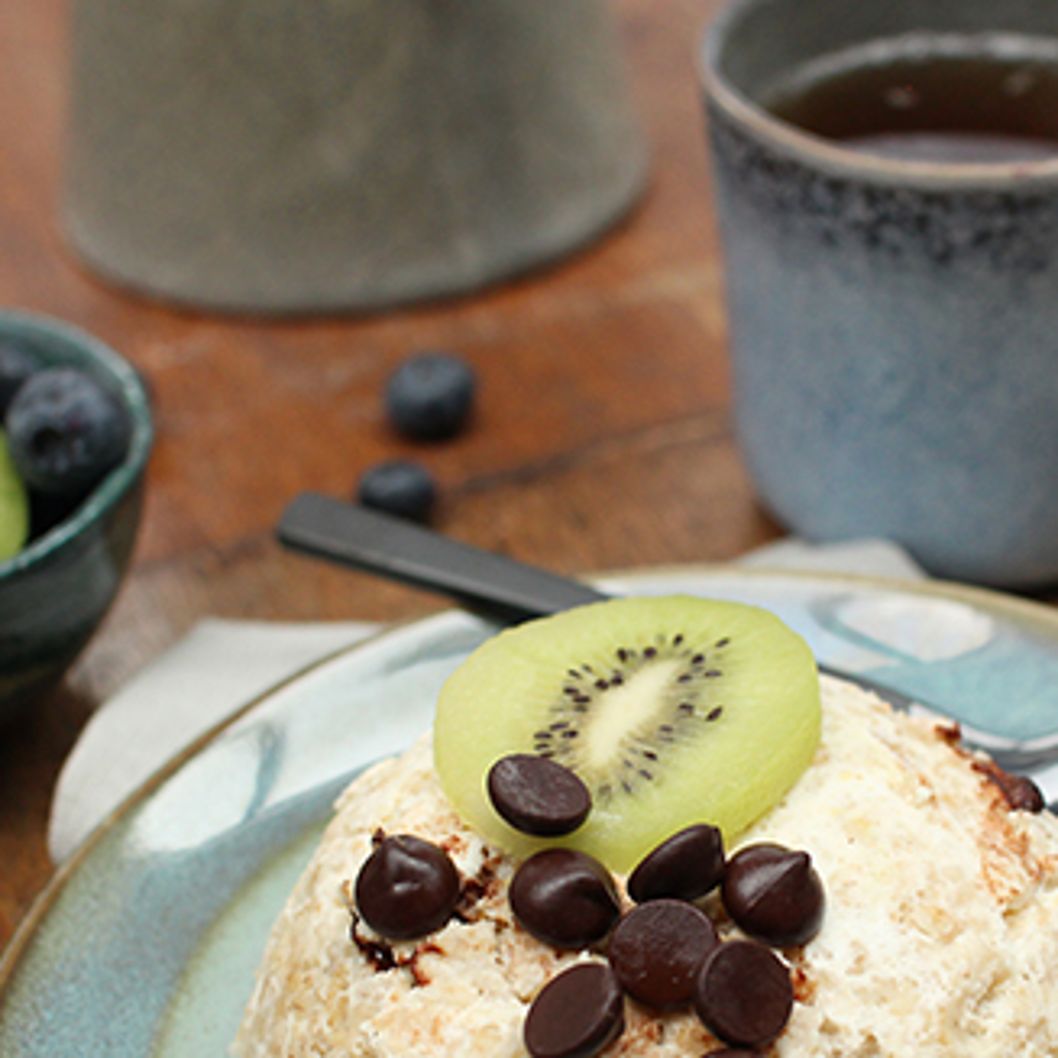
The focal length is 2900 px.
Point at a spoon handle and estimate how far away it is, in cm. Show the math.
Pixel: (425, 561)
Opposite edges: (283, 516), (600, 600)
Span in the image = √((600 - 283)² + (600 - 516)²) = 328 px
Real span ≈ 4.7 cm
Depth = focal length · real span / span in the image = 2900 · 4.7 / 328 = 41.6 cm
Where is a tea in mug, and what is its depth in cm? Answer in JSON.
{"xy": [972, 101], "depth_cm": 47.2}
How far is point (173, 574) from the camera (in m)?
0.49
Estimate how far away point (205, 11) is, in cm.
51.4
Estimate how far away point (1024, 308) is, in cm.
43.9
